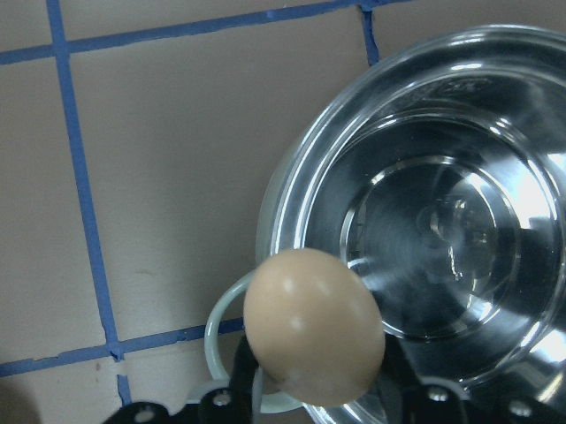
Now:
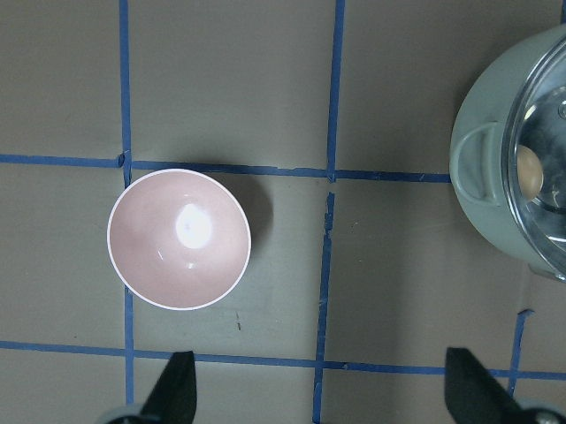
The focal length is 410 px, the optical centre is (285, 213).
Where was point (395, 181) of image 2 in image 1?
hidden
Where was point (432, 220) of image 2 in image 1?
hidden
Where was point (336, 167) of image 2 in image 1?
[119, 337]
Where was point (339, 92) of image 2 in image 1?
[96, 234]
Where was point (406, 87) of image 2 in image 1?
[188, 206]
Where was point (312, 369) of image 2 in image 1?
out of view
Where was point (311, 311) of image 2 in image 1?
out of view
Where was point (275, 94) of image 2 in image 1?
[6, 256]
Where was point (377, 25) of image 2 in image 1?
[126, 135]
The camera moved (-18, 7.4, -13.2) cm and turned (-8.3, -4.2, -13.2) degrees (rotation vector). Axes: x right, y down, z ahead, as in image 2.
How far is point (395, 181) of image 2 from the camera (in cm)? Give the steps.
Match in image 1: hidden, so can't triangulate
Depth by eye ≈ 47.4 cm
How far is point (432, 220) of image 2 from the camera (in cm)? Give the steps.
Match in image 1: hidden, so can't triangulate
Depth by eye ≈ 48.0 cm
